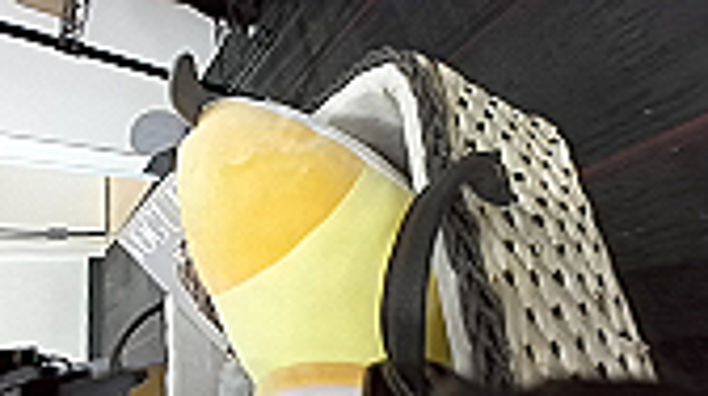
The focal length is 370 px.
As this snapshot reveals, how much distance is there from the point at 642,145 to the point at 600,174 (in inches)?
2.50

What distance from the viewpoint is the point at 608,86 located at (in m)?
0.551

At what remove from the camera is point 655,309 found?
49.1cm

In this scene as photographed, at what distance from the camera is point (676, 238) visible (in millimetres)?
481

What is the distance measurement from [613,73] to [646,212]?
21.2 centimetres

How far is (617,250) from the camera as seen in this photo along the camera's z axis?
52.7cm

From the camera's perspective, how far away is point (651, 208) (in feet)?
1.651

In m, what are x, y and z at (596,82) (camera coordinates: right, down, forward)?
(0.389, -0.184, 0.564)

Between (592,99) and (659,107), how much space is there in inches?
3.38

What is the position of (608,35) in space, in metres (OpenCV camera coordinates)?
(0.403, -0.252, 0.555)

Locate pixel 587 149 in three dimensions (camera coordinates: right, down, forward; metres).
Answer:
(0.376, -0.080, 0.564)

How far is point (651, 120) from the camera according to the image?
0.511 metres

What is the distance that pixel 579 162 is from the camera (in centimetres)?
57.5

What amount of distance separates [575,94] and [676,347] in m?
0.381

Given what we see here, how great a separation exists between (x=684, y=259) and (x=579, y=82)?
29.3 centimetres

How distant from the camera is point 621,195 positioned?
529 millimetres

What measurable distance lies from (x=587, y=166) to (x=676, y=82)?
0.486 ft

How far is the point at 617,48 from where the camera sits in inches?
21.47
